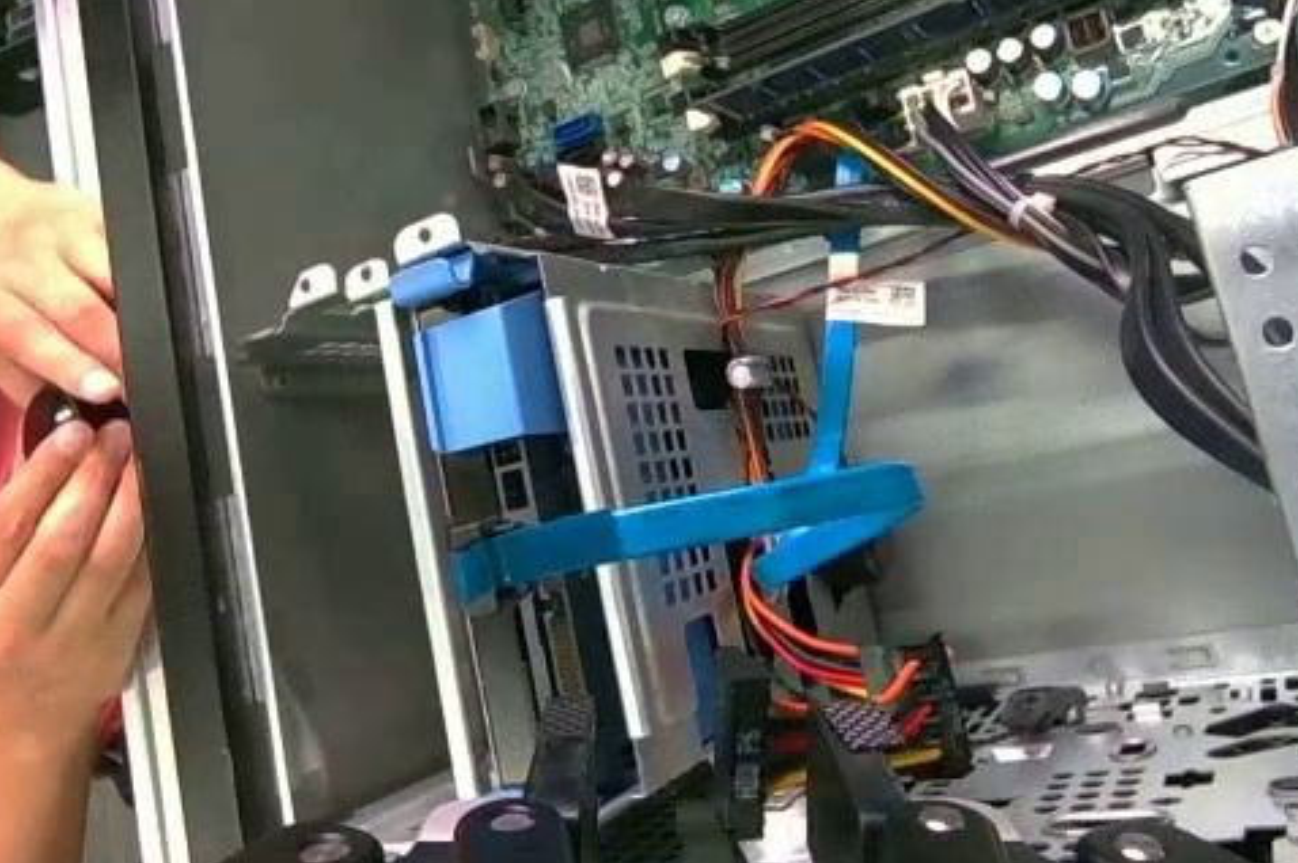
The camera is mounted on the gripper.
Camera distance of the disk at (487, 392)? I need it in cm. Use a full sentence.
From where the picture was taken, the disk at (487, 392) is about 21.5 cm away.
For a 6 cm opening, is the disk at (487, 392) narrow enough?
yep
